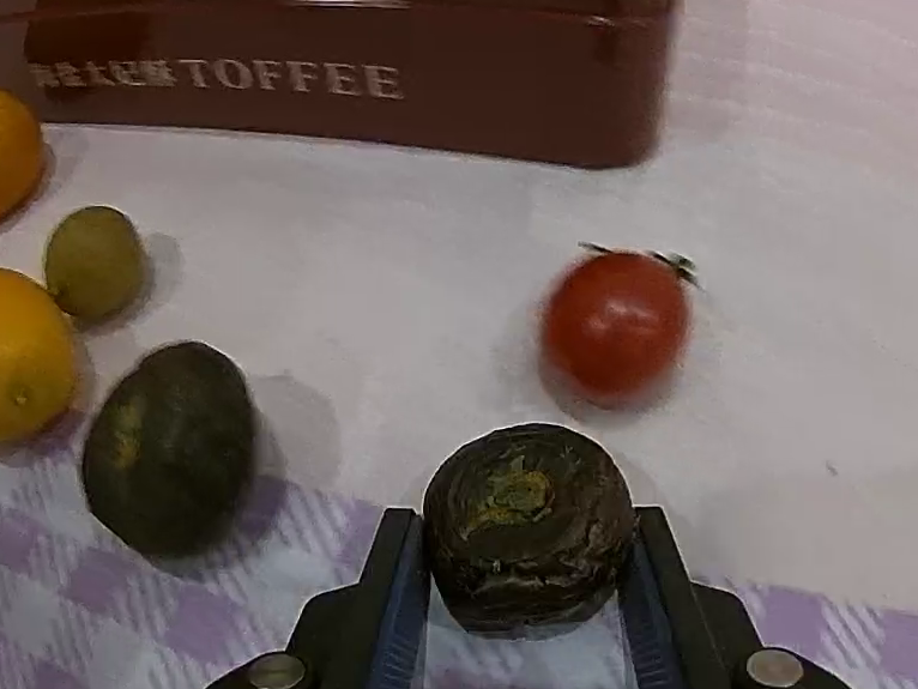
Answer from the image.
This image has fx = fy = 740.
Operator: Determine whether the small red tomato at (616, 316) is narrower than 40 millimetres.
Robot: yes
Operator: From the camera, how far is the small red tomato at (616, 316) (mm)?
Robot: 123 millimetres
